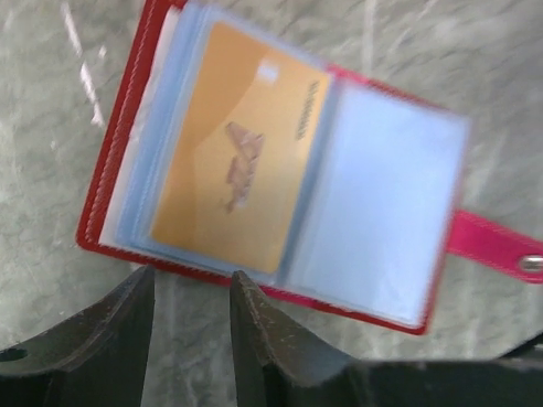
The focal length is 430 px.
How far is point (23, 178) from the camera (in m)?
0.15
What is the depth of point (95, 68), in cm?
15.9
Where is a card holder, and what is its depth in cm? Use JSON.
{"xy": [255, 158], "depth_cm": 16.9}
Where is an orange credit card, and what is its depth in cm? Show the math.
Position in the image: (235, 175)
Endpoints: (211, 257), (274, 47)
Span in the image = √((274 - 211)² + (257 - 47)²) = 219 px
True span ≈ 8.6 cm
Depth = focal length · true span / span in the image = 430 · 8.6 / 219 = 16.9 cm
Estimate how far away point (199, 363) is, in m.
0.18
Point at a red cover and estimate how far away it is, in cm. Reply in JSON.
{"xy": [480, 241], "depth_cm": 21.6}
